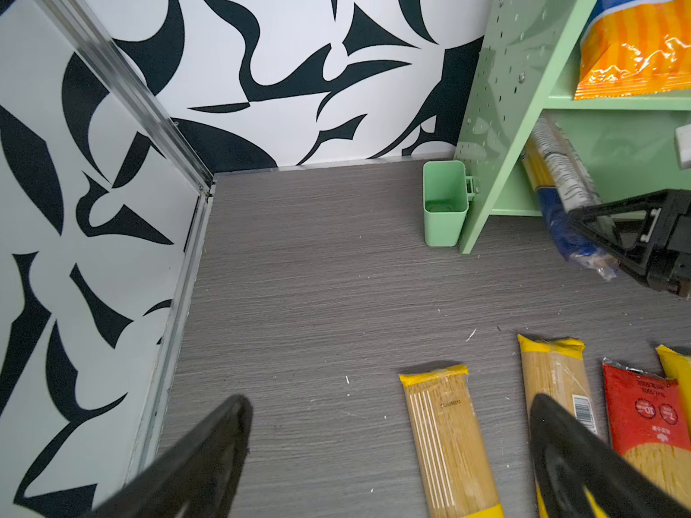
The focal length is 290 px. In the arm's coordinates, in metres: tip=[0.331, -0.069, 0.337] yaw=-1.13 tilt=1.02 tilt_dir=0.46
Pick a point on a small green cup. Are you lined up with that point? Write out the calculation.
Small green cup: at (446, 187)
Where the gripper would land if lowered vertically: (392, 433)
Error right in the image: about 0.094 m
Error up in the image: about 0.317 m
Image right, in the arm's axes = (cos(yaw), sin(yaw)) = (cos(-1.13), sin(-1.13)) = (0.427, -0.904)
Image up, in the arm's axes = (-sin(yaw), cos(yaw)) = (0.904, 0.427)
Move = error right * image right + error up * image up = 0.094 * (0.427, -0.904) + 0.317 * (0.904, 0.427) = (0.327, 0.050) m
New position = tip + move = (0.331, -0.069) + (0.327, 0.050) = (0.658, -0.019) m
Length of the move = sqrt(0.327^2 + 0.050^2) = 0.331 m
Lined up (within 0.02 m)? 0.331 >= 0.02, so no
